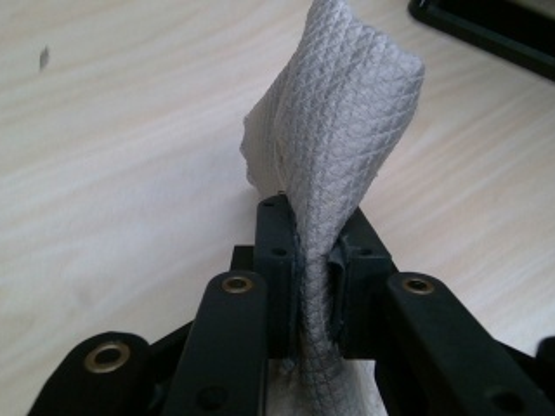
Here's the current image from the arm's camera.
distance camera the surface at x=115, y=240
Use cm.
19.3 cm

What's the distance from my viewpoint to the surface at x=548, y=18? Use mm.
251 mm

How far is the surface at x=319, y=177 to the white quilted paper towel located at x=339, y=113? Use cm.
1.5 cm

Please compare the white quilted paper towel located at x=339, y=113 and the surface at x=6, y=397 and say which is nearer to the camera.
the white quilted paper towel located at x=339, y=113

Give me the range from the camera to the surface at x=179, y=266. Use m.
0.192 m

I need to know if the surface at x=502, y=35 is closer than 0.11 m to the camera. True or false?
false

